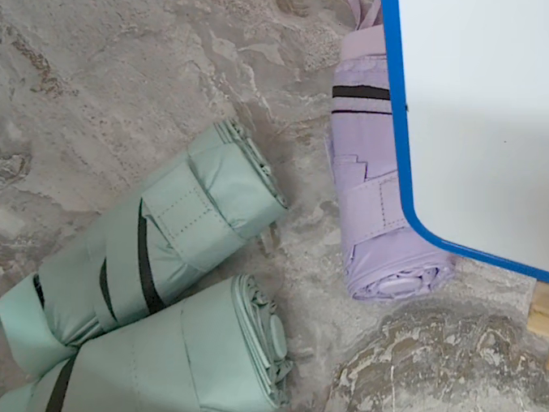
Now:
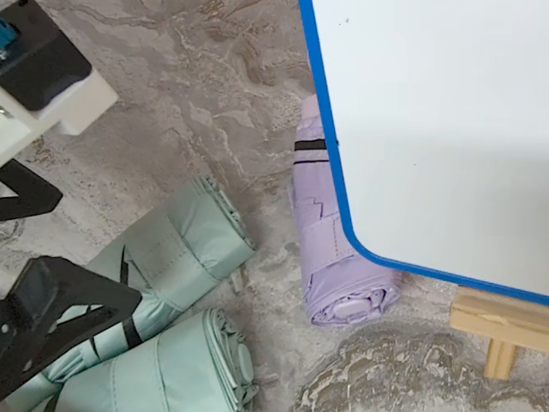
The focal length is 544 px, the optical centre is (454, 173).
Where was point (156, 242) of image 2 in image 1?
[177, 196]
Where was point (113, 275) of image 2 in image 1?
[131, 229]
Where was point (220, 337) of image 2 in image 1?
[251, 309]
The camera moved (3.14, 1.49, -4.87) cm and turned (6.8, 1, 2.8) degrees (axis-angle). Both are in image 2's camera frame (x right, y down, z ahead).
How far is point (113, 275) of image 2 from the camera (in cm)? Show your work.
Match in image 1: (131, 229)
Lens distortion: small, but non-square pixels can throw off triangulation
Depth by eye ≈ 35.2 cm
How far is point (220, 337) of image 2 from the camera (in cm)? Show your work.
Match in image 1: (251, 309)
Lens distortion: small, but non-square pixels can throw off triangulation
Depth by eye ≈ 32.7 cm
